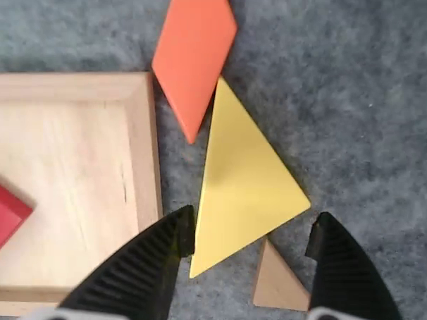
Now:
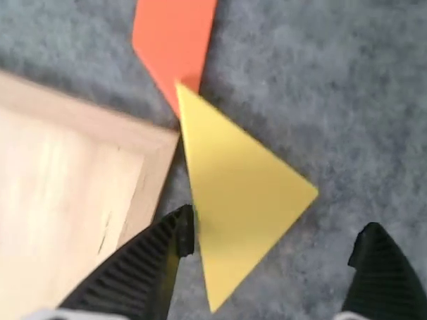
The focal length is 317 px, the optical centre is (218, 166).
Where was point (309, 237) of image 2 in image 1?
[308, 132]
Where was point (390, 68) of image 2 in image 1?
out of view
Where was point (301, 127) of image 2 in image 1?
[262, 23]
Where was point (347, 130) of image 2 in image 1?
[311, 8]
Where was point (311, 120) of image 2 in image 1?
[270, 11]
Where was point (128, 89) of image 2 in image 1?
[91, 48]
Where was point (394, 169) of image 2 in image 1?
[376, 32]
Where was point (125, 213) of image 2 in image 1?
[132, 162]
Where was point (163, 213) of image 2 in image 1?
[165, 152]
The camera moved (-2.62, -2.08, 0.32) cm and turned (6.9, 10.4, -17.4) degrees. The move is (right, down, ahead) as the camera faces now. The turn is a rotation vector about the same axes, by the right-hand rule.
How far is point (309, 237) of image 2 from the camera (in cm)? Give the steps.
In image 1: (308, 132)
Lens distortion: small
With the camera's turn undone = (308, 132) rotated by (-6.9, -10.4, 17.4) degrees = (249, 189)
Shift in x = 249 - 309 = -60 px
Pixels from centre = 249 - 218 = 31 px
Depth = (focal length * move right - pixels from centre * move ahead) / shift = (317 * (-2.62) - 31 * 0.32) / (-60) = (-830.54 - 9.92) / (-60) = -840.46 / (-60) = 14.0 cm
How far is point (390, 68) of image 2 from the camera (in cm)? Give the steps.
In image 1: out of view, so can't triangulate
Depth: about 12.6 cm
